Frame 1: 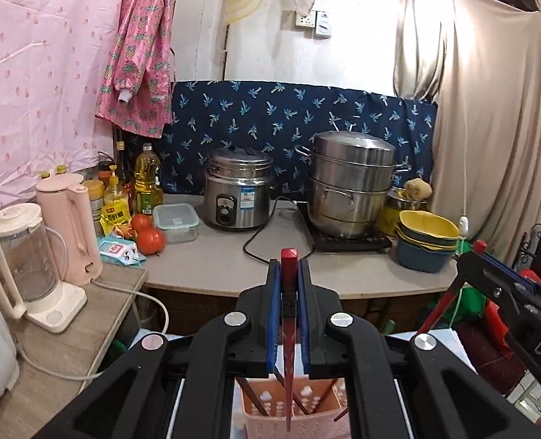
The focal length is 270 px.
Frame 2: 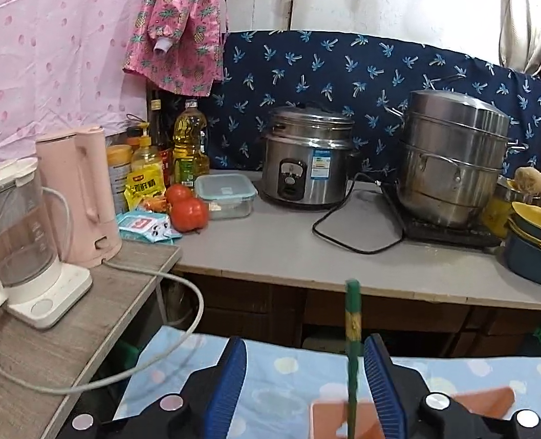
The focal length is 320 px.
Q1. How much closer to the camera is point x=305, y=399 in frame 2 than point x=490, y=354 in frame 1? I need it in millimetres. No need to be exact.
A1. 346 mm

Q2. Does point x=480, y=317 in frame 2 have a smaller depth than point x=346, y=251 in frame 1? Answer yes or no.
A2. Yes

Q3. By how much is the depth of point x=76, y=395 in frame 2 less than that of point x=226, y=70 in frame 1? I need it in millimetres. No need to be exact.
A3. 784 mm

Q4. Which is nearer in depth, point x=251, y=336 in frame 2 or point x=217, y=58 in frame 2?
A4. Point x=251, y=336 in frame 2

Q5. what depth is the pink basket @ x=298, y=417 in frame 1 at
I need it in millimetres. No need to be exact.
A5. 262 mm

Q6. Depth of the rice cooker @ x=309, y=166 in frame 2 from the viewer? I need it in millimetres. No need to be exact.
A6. 780 mm

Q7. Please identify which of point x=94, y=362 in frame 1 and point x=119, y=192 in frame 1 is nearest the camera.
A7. Point x=94, y=362 in frame 1

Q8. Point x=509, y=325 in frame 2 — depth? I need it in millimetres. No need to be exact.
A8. 640 mm

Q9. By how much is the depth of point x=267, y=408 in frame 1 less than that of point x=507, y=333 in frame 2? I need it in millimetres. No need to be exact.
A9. 310 mm

